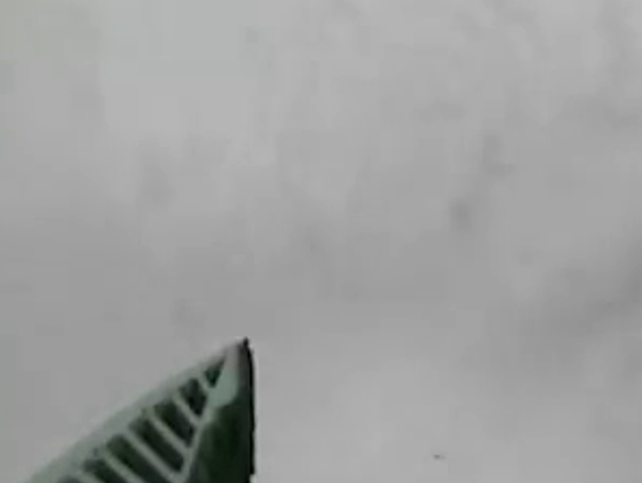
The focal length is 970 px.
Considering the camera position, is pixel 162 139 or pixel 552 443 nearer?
pixel 552 443

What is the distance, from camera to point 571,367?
193 millimetres

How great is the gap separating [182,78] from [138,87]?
0.033 ft

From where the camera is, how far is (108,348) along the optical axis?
0.204m

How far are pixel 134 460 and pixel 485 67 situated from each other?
13.6 cm

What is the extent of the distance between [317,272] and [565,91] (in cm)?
6.6

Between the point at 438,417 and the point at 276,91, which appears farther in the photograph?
the point at 276,91

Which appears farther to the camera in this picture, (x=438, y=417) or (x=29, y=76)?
(x=29, y=76)

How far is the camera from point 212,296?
0.205 m

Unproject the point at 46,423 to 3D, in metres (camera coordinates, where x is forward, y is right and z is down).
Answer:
(0.202, -0.057, 0.037)

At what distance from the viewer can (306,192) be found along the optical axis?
208 millimetres

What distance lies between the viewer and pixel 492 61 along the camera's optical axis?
0.694 feet

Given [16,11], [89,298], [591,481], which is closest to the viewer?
[591,481]

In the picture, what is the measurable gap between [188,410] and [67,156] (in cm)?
11.9

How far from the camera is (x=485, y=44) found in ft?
0.698

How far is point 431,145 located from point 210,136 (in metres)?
0.049

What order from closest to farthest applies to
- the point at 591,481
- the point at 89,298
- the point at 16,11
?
1. the point at 591,481
2. the point at 89,298
3. the point at 16,11

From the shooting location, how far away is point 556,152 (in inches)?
8.06

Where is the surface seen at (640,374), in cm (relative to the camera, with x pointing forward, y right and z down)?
(19.2, 6.2, 2.6)

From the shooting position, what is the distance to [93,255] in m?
0.210

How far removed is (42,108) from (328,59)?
0.218ft

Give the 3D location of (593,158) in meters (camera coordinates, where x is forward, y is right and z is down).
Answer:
(0.203, 0.057, -0.017)

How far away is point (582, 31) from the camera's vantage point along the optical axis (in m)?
0.211
